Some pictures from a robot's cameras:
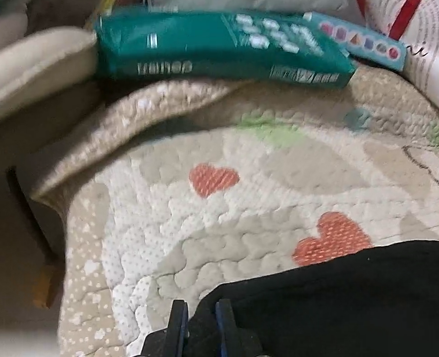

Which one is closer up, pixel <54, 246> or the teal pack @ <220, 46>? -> the teal pack @ <220, 46>
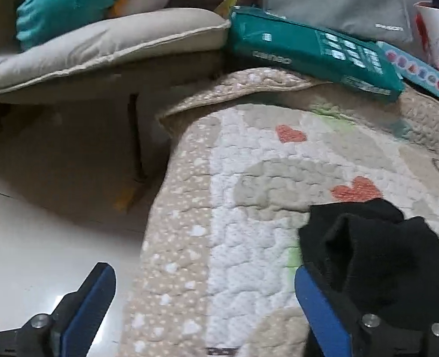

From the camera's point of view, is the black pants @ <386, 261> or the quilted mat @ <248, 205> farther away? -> the quilted mat
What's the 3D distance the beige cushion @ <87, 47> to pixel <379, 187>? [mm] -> 449 mm
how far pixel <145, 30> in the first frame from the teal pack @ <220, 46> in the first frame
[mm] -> 93 mm
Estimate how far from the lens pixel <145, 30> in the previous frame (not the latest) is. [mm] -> 299 mm
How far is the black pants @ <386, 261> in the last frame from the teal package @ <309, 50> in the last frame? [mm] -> 347 mm
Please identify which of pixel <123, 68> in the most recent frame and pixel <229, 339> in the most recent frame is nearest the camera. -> pixel <229, 339> in the most recent frame
